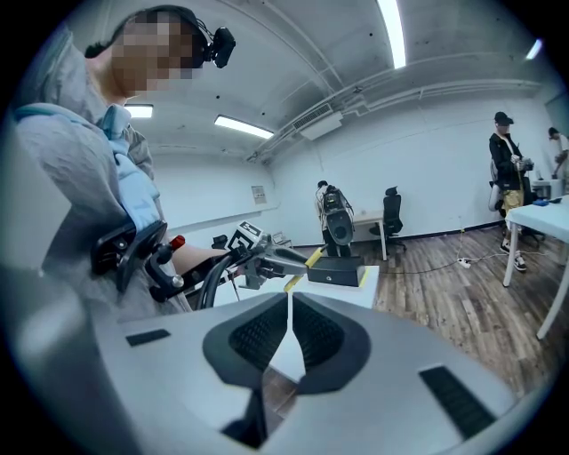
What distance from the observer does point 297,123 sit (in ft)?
7.831

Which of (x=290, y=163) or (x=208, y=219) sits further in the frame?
(x=290, y=163)

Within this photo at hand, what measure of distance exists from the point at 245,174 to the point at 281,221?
1.824m

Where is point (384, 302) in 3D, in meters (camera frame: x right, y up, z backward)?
(0.980, -0.785, -1.106)

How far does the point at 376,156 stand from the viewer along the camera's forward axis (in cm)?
239.6

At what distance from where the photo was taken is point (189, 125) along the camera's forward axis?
1.851 meters

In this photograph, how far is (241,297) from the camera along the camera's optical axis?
0.650 meters

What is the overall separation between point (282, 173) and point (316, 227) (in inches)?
75.72

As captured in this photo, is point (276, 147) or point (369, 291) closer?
point (369, 291)

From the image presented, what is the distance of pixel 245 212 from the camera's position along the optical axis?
11.302ft

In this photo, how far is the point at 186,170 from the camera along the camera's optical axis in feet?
7.815

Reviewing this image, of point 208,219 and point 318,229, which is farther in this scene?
point 318,229

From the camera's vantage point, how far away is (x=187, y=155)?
2.390m

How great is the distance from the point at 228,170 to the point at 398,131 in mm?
4063

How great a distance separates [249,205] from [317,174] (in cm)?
200.2

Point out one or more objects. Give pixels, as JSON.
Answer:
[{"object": "knife", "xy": [314, 255]}]

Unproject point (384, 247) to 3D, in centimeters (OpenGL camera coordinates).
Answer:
(153.7, -34.0, -189.8)

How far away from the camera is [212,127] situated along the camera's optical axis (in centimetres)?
216.3
